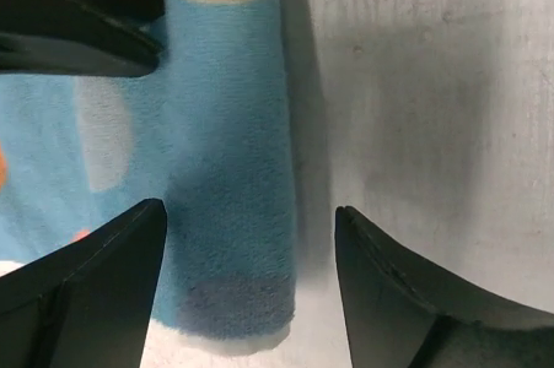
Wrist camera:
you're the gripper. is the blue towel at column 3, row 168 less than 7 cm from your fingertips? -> No
